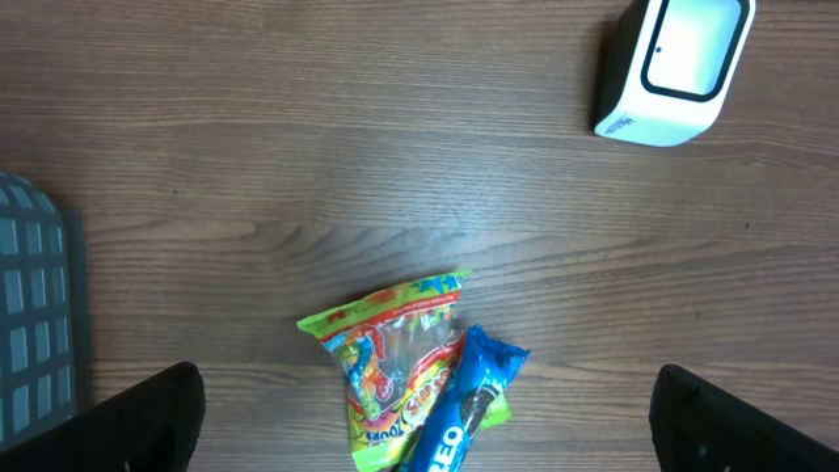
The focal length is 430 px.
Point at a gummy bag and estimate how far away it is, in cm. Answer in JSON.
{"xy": [388, 334], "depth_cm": 32.8}
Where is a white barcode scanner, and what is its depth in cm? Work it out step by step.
Position in the image: (679, 37)
Opposite edges: (607, 54), (730, 78)
Span in the image = sqrt((730 - 607)**2 + (78 - 54)**2) = 125 px
Physical span ~ 10.2 cm
Distance from the camera = focal length * physical span / span in the image = 430 * 10.2 / 125 = 35.1 cm
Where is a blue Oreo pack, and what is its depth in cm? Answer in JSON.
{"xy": [493, 359], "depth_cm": 34.2}
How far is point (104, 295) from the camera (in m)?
0.36
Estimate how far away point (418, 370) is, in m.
0.34
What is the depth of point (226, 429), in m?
0.37
